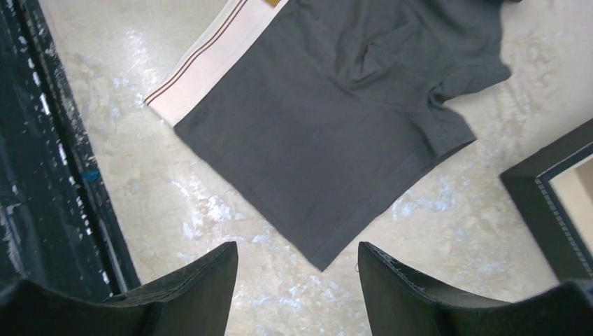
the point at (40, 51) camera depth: 26.2 centimeters
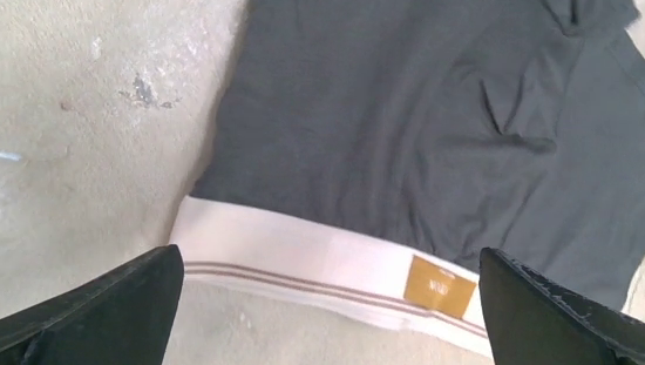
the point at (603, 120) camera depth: 32.4 centimeters
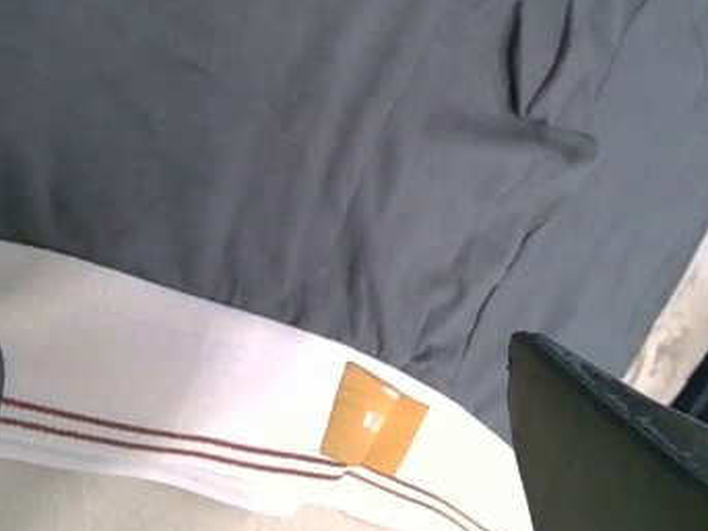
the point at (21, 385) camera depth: 15.7 centimeters
